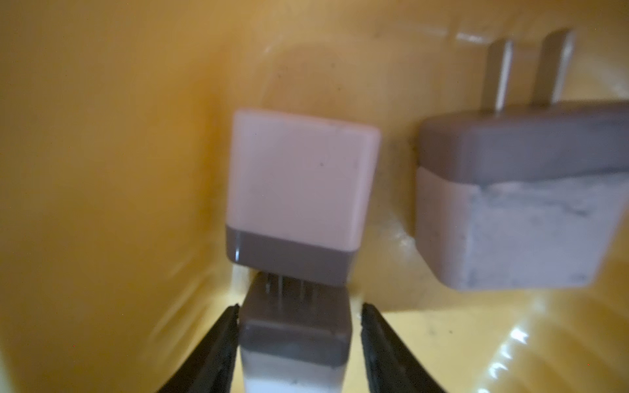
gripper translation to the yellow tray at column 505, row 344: right 90 millimeters, then down 13 millimeters, then back 1 millimeter
